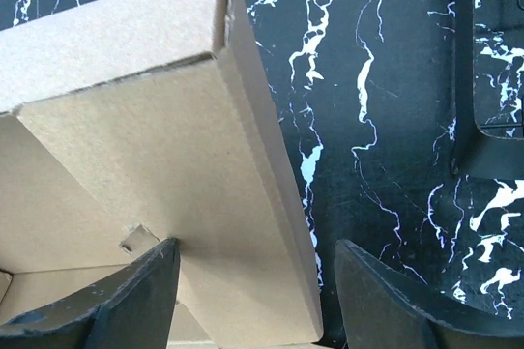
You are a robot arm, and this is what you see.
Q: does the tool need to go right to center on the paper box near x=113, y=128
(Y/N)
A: N.
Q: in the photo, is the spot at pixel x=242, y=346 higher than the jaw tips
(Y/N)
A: N.
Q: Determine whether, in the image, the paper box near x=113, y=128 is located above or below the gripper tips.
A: Above.
